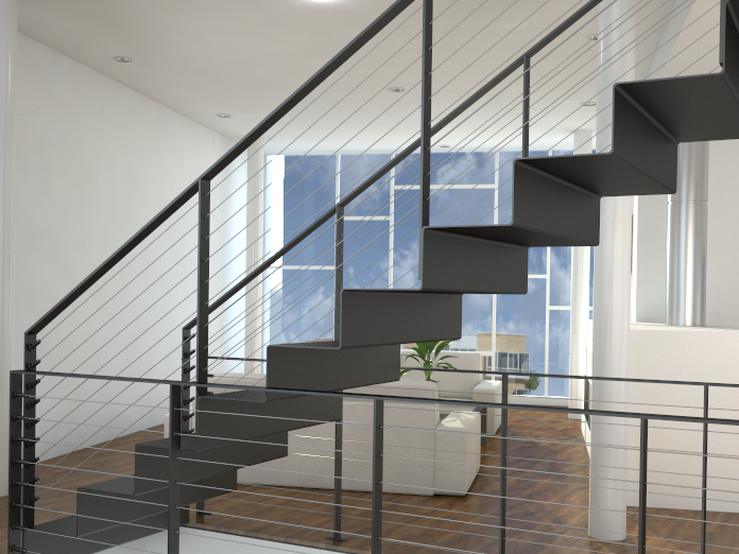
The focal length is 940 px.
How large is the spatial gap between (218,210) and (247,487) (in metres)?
3.94

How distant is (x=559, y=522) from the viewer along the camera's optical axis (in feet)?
13.6

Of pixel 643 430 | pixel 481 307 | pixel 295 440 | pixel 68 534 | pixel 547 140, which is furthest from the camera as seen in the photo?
pixel 481 307

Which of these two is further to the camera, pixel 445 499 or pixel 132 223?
pixel 132 223

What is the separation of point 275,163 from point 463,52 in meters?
4.27

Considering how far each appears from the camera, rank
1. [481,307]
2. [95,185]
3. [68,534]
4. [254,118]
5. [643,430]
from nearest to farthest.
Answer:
[643,430], [68,534], [95,185], [254,118], [481,307]

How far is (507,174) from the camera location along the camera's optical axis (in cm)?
909

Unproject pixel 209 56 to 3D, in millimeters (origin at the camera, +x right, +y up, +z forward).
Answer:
(-955, 1314, 5634)

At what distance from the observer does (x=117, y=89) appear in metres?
6.30

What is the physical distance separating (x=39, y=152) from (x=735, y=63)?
4.06 metres

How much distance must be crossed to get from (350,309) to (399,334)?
34 centimetres

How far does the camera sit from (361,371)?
3.26 meters

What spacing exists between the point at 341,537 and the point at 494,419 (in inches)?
122

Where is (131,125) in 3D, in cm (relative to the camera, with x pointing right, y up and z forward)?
(-166, 105, 652)

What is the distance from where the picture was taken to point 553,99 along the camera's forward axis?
6.75m

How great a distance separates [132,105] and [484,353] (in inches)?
165

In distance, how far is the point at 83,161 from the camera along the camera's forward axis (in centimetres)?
584

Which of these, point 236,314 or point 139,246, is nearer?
point 139,246

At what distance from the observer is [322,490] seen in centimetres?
470

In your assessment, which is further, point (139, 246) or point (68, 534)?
point (139, 246)

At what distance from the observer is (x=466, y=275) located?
110 inches

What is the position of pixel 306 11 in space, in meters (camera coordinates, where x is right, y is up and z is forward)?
(-0.32, 1.33, 4.74)

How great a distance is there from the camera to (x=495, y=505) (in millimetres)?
4452
